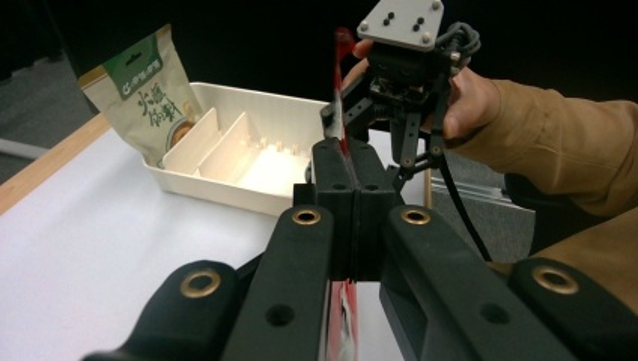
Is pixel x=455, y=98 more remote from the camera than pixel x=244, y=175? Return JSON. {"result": false}
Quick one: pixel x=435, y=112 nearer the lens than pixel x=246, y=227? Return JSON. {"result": true}
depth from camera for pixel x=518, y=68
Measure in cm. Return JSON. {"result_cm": 79.7}
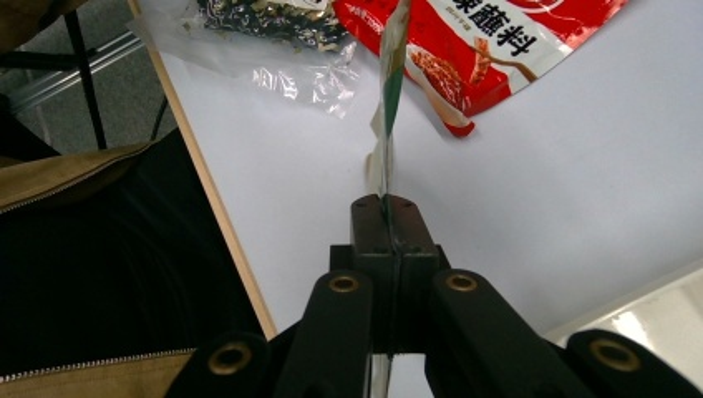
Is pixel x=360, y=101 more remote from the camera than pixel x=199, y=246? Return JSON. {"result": false}
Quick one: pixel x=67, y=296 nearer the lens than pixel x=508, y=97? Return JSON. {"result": false}
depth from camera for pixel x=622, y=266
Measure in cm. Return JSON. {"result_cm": 23.2}
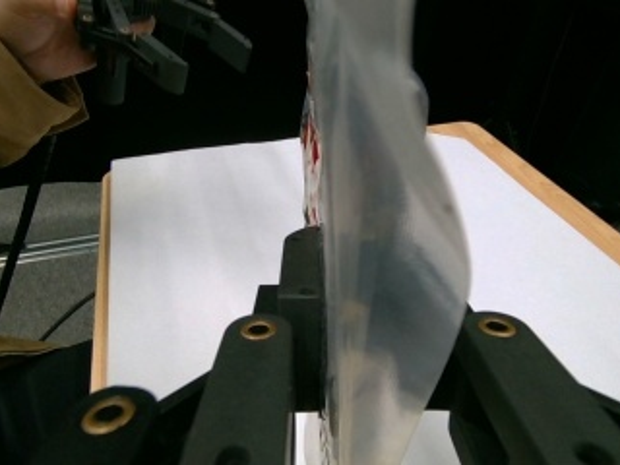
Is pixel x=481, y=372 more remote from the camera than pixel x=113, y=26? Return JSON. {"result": false}
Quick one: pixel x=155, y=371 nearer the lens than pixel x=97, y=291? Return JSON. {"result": true}
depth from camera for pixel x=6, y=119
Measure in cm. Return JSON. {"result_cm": 36.7}
